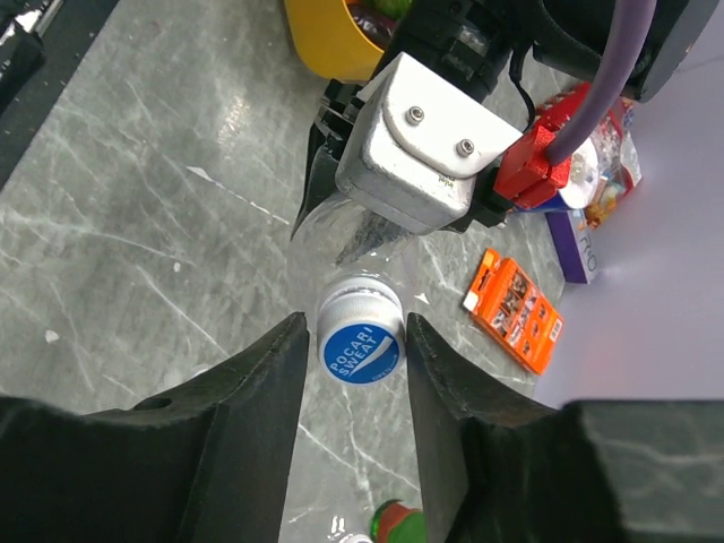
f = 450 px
the green bottle at [398, 523] left-right relation to gripper = right
forward reach from fingertips to the green bottle at [398, 523] = 1.9 centimetres
the cap at [360, 321] left/right from fingers = right by 0.2 centimetres
